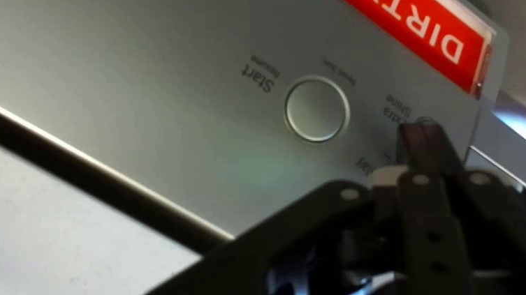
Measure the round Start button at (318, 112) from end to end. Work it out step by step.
Real span: about 2.2 cm
Endpoints: (298, 81), (334, 137)
Apparent span = sqrt((334 - 298)^2 + (137 - 81)^2) = 67 px
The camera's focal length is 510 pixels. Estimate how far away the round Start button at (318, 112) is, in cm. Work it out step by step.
Depth = focal length * real span / apparent span = 510 * 2.2 / 67 = 16.7 cm
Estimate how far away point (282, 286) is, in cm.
9.8
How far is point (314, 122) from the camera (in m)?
0.166
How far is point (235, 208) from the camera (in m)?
0.149
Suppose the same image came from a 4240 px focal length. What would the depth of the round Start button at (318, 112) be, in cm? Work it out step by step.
Depth = focal length * real span / apparent span = 4240 * 2.2 / 67 = 139.2 cm
